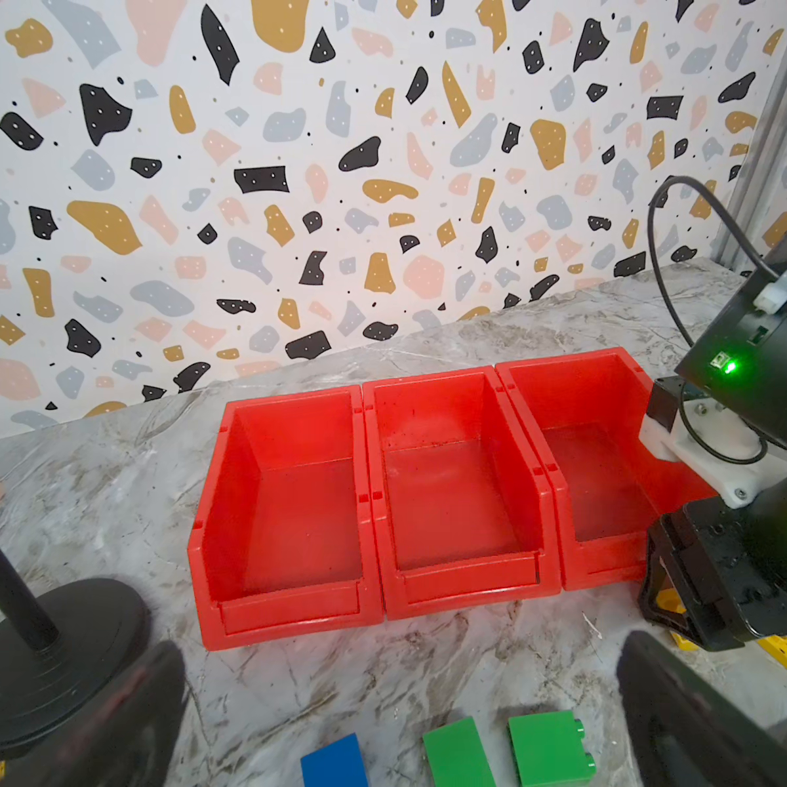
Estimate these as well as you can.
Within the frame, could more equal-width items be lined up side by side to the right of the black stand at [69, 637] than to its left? yes
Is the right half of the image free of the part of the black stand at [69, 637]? yes
